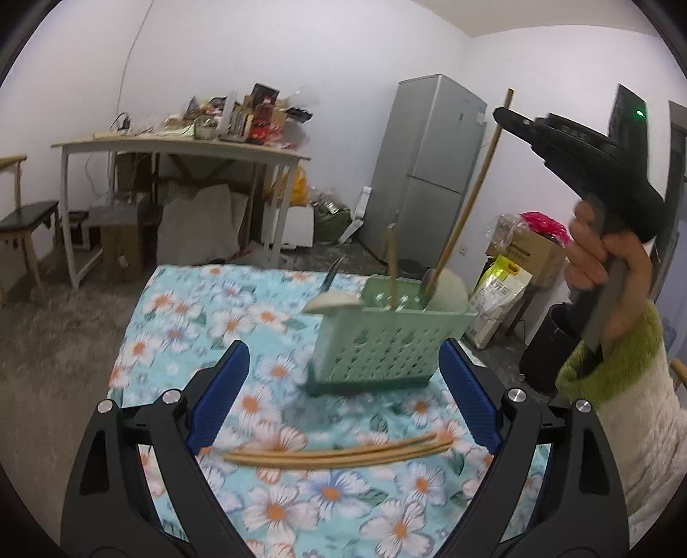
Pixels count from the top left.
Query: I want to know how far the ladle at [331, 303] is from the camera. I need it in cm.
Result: 21.6 centimetres
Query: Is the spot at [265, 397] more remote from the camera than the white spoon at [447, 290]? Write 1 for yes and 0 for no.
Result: 0
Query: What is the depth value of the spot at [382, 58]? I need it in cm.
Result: 181.3 centimetres
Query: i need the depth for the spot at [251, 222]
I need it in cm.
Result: 175.6 centimetres
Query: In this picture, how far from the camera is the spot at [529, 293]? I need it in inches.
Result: 56.5 inches
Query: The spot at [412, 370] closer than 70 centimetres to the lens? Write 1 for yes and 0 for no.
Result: 1
